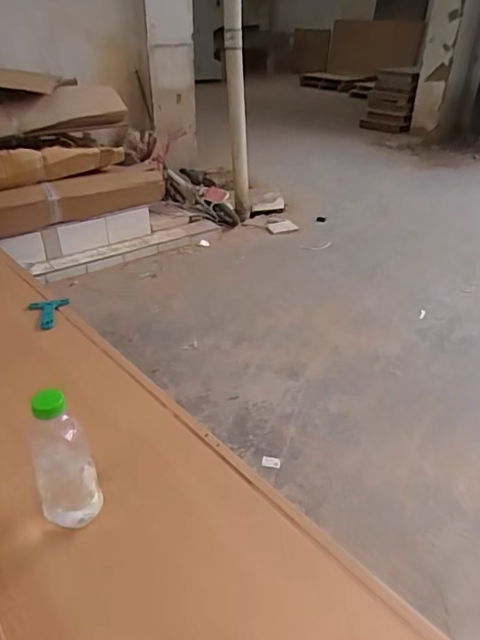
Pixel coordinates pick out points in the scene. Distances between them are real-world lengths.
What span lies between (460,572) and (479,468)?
0.41 meters

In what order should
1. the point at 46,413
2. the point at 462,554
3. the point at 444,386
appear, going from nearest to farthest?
1. the point at 46,413
2. the point at 462,554
3. the point at 444,386

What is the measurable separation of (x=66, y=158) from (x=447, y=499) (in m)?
2.19

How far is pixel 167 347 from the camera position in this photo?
2.08 metres

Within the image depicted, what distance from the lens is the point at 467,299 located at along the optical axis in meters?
2.33

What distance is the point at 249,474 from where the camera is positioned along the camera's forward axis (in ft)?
2.50

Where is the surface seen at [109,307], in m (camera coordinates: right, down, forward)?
(-0.645, -0.061, 2.360)

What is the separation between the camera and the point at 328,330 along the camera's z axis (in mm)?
2199

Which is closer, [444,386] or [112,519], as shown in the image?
[112,519]

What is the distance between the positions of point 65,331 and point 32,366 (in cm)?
13.6

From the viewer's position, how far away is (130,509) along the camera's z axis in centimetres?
72.0

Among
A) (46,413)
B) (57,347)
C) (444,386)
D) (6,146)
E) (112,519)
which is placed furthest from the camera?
(6,146)

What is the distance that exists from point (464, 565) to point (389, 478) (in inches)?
11.90

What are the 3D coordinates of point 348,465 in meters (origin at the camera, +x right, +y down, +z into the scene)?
(0.346, 0.465, 1.524)

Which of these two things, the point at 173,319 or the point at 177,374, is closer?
the point at 177,374

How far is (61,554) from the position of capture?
65.3cm

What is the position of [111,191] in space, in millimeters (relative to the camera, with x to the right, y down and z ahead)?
(-704, -704, 2624)

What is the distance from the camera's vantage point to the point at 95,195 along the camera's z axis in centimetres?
259.2

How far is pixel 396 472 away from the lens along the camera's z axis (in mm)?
1512

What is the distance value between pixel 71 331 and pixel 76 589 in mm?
628

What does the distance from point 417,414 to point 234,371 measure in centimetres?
71.0

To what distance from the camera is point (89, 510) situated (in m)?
0.69

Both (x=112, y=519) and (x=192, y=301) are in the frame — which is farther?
(x=192, y=301)
